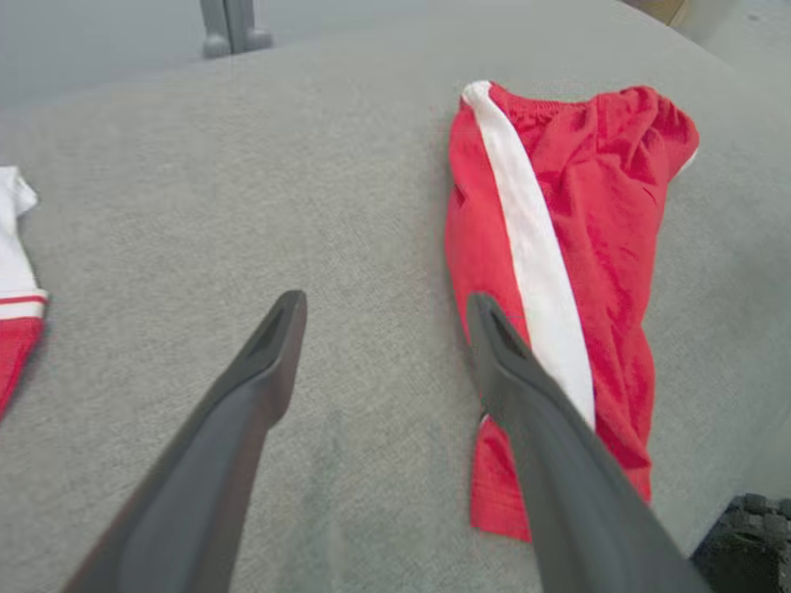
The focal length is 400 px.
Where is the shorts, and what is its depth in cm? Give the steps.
Pixel: (588, 207)
Edges: (448, 266), (649, 293)
Size in the image = √((649 − 448)² + (293 − 266)²) = 203 px
Physical size ≈ 11.2 cm
Distance from the camera = focal length × physical size ÷ size in the image = 400 × 11.2 ÷ 203 = 22.1 cm
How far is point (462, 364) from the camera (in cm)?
21.9
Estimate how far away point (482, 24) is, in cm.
44.8
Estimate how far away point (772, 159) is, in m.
0.384
